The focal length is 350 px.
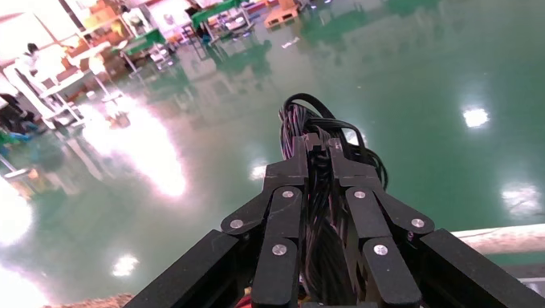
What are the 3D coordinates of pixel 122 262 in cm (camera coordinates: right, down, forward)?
(-84.7, 61.6, 204.6)

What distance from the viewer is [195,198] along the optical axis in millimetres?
2282

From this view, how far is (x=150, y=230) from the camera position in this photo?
86.43 inches

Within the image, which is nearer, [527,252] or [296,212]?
[296,212]

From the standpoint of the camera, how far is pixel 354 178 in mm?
125

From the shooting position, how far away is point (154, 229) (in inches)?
86.22

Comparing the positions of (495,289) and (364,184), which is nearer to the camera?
(495,289)

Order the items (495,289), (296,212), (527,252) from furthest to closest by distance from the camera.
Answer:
(527,252), (296,212), (495,289)

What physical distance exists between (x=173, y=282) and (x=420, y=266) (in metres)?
0.07

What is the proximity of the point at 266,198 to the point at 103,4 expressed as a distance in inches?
266.36

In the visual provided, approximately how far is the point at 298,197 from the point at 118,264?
221.3cm

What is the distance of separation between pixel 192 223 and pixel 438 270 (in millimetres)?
2089

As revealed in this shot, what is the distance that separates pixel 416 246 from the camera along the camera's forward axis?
0.10 metres

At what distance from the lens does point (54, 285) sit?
7.004 ft

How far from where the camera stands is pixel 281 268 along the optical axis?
84 millimetres

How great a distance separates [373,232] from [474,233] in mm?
350

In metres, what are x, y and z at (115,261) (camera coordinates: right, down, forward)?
(-0.903, 0.622, 2.083)

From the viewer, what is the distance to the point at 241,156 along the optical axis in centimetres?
248.1

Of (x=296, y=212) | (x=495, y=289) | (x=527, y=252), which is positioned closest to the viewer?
(x=495, y=289)

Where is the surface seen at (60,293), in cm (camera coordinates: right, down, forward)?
(-118.8, 78.3, 205.0)

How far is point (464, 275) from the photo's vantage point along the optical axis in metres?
0.08

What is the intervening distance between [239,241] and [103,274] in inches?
88.31
